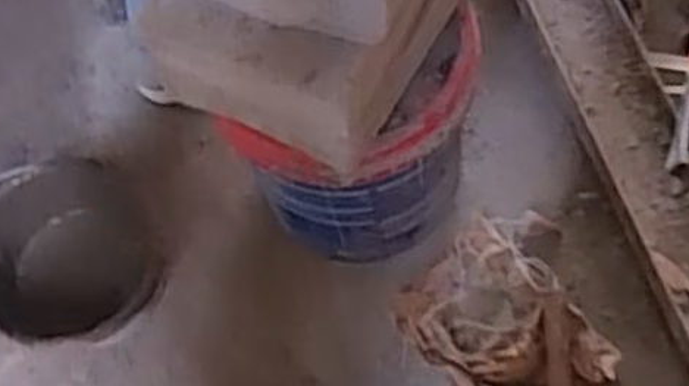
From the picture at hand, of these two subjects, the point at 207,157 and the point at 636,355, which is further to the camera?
the point at 207,157

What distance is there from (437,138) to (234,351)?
0.465 m

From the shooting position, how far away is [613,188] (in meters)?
1.378

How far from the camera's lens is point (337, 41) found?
33.97 inches

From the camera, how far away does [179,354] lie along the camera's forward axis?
1404 millimetres

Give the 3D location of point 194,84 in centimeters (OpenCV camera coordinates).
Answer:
(-13.7, -10.1, 96.7)

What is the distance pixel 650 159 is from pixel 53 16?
921 millimetres

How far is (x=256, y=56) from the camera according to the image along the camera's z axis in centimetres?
86.1

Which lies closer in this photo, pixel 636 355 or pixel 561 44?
pixel 636 355

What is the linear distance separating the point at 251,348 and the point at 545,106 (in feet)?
1.713

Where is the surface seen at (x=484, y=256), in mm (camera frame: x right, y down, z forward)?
(184, 82, 1362)

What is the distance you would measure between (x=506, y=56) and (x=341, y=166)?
51.0cm

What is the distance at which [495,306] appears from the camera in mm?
1338

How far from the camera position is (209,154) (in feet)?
4.915

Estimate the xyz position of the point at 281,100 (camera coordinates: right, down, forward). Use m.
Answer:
(-0.053, -0.079, 0.886)

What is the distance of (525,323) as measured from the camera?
4.352 ft

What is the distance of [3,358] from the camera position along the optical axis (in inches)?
55.75

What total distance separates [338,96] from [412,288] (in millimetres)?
523

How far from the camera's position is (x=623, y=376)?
129.3 cm

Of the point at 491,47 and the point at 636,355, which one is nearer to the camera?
the point at 636,355

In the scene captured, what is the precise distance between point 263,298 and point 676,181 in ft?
1.866
